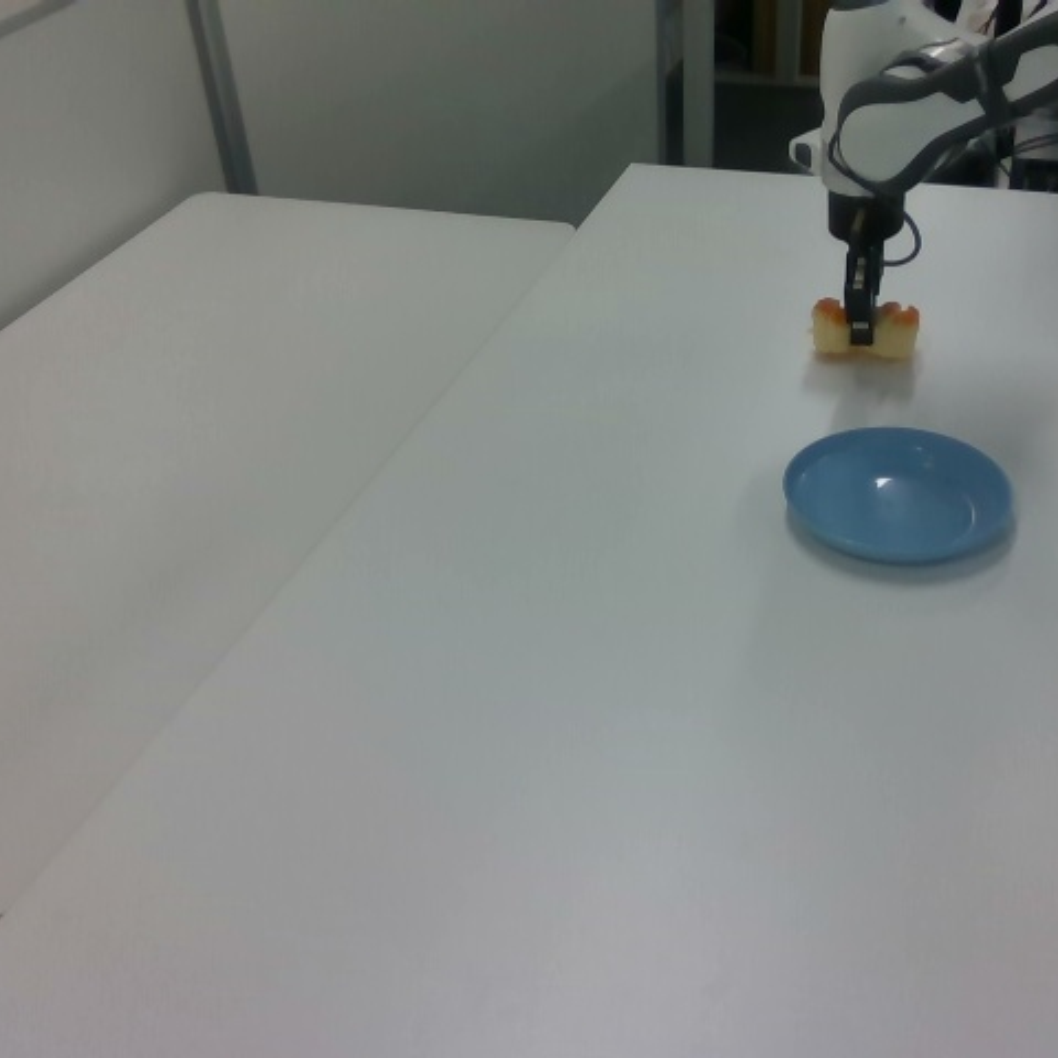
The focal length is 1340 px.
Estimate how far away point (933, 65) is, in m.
1.152
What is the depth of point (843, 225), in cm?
133.1
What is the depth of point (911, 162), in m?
1.134
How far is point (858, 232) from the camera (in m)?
1.327
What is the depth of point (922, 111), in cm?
110.5
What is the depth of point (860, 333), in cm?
141.1
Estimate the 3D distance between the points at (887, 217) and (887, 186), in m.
0.158
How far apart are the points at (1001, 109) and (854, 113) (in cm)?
12.9
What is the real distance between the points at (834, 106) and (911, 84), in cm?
15.2
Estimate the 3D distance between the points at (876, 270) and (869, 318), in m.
0.049
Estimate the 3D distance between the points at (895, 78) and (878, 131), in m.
0.050
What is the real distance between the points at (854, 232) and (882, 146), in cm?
19.7
